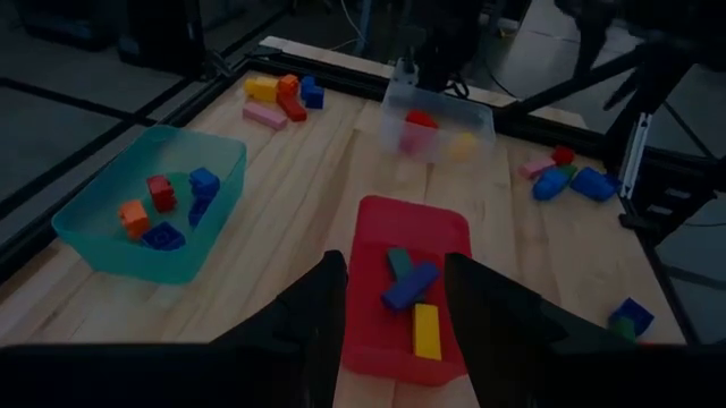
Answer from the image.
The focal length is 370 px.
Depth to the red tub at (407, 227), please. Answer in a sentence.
The estimated depth of the red tub at (407, 227) from the camera is 44.4 centimeters.
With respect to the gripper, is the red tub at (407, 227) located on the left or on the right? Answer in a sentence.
To line up with the red tub at (407, 227), the gripper must shift right.
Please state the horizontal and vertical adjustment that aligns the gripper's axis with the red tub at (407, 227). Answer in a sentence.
To line the gripper up with the red tub at (407, 227) in its own frame, it should move 4.0 centimeters right and 11.9 centimeters down.
